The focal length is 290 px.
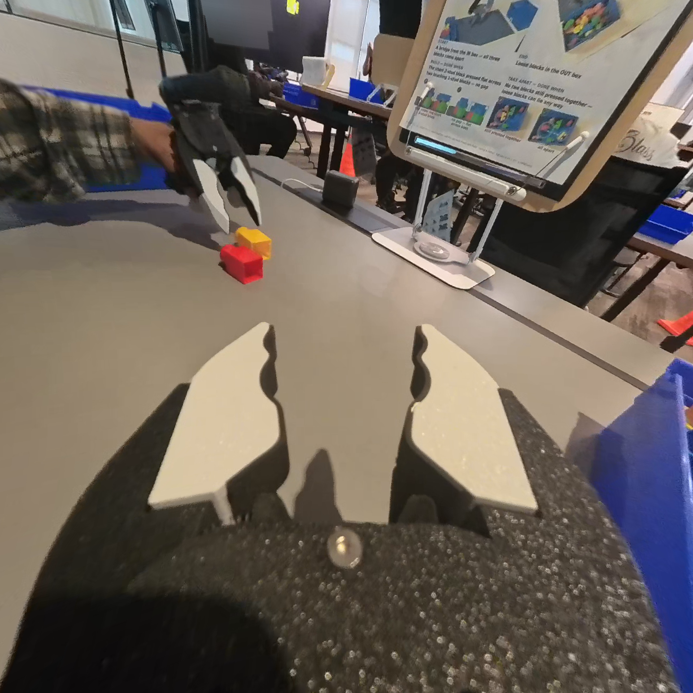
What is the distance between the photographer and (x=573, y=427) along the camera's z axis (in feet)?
1.039

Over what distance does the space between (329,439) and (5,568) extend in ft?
0.636

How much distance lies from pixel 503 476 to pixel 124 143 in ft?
1.707

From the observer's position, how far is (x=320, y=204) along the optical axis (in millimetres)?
672

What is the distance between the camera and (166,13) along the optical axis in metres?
1.430

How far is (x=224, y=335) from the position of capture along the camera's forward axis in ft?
1.015

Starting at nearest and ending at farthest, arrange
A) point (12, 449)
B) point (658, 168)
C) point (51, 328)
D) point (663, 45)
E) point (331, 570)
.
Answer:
1. point (331, 570)
2. point (12, 449)
3. point (51, 328)
4. point (663, 45)
5. point (658, 168)

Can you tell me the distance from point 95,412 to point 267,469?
0.765 ft

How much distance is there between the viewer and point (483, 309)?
18.44 inches

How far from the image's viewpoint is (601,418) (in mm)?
336

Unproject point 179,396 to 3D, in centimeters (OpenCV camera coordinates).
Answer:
(-4.8, 1.5, 8.4)

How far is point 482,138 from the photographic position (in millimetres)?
433

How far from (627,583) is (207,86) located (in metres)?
0.479

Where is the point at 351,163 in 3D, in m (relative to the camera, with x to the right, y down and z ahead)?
(0.061, -2.279, 3.618)

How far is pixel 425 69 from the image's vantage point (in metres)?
0.459

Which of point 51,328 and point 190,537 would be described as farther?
point 51,328

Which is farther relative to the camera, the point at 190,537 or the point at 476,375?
the point at 476,375
